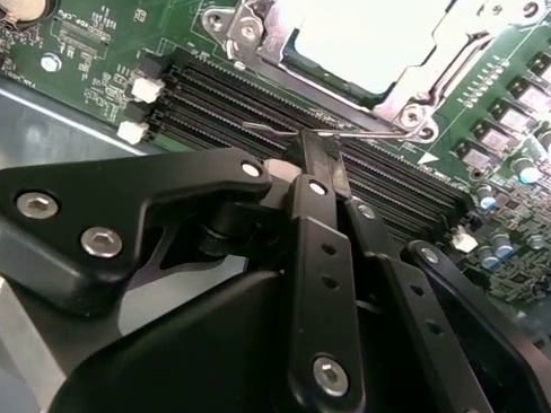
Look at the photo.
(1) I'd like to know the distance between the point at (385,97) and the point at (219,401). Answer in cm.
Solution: 13.3 cm.
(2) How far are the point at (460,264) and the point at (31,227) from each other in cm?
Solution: 20.8 cm.
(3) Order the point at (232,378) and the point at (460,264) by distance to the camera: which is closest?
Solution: The point at (232,378).
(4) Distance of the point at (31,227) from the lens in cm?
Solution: 6.7 cm.
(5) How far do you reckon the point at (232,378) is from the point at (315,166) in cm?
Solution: 7.9 cm.
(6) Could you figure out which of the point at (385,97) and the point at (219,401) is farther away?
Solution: The point at (385,97).
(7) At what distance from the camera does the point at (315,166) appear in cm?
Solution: 13.3 cm.
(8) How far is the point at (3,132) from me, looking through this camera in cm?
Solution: 16.5 cm.
